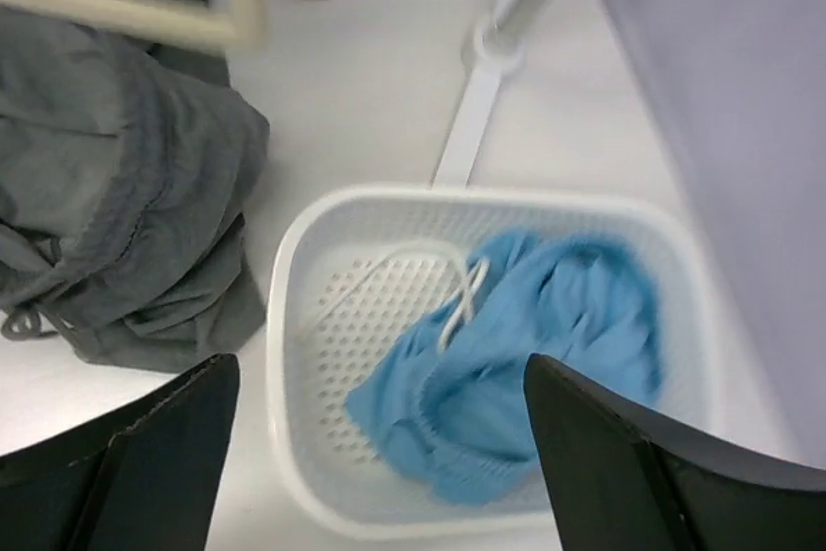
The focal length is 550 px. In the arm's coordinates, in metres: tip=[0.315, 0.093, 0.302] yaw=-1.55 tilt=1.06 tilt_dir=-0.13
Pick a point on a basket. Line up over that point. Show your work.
Basket: at (345, 486)
Spot straight below the gripper: (292, 384)
Error right in the picture ≈ 0.043 m
Error up in the picture ≈ -0.077 m
Picture right, in the arm's axes = (cos(yaw), sin(yaw)) = (cos(-1.55), sin(-1.55)) = (0.021, -1.000)
Picture up, in the arm's axes = (-sin(yaw), cos(yaw)) = (1.000, 0.021)
Move = error right · picture right + error up · picture up = 0.043 · (0.021, -1.000) + (-0.077) · (1.000, 0.021) = (-0.076, -0.045) m
New position = tip + move = (0.315, 0.093) + (-0.076, -0.045) = (0.239, 0.048) m
Length of the move = √((-0.076)² + (-0.045)²) = 0.088 m
Lined up to begin with (within 0.02 m)? 0.088 ≥ 0.02, so no
